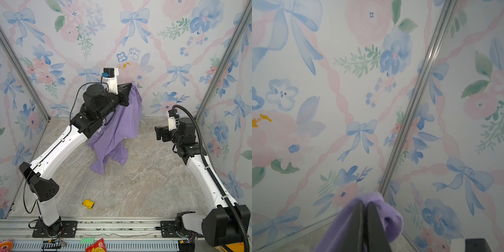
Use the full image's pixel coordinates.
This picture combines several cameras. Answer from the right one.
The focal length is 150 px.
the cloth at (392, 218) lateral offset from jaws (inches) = right by 0.6
